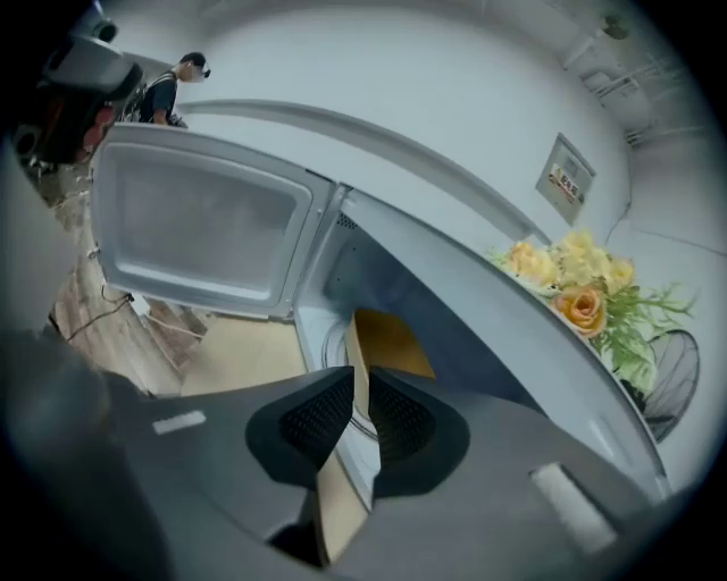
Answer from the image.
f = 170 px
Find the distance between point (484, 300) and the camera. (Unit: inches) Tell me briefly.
The camera is 3.0 inches from point (484, 300).
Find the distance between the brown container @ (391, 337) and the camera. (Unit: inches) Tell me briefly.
The camera is 11.7 inches from the brown container @ (391, 337).
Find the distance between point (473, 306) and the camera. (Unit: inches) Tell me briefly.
The camera is 3.2 inches from point (473, 306).
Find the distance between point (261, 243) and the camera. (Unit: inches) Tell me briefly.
The camera is 8.3 inches from point (261, 243).
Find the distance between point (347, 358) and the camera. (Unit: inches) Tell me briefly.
The camera is 9.7 inches from point (347, 358).
